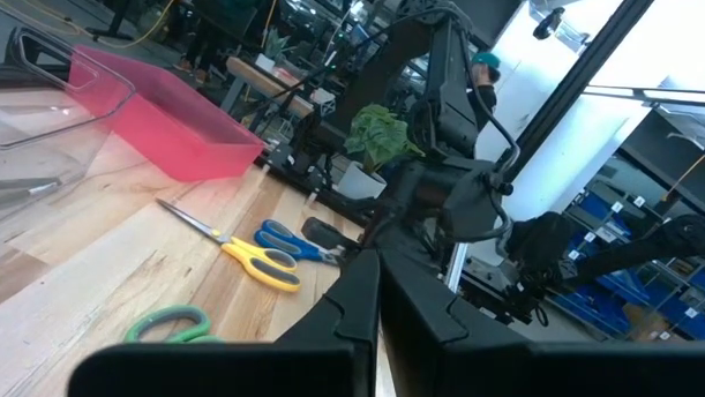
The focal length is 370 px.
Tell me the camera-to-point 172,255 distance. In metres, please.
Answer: 0.37
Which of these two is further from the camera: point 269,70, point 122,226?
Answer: point 269,70
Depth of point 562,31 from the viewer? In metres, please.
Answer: 3.62
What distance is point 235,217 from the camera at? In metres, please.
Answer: 0.51
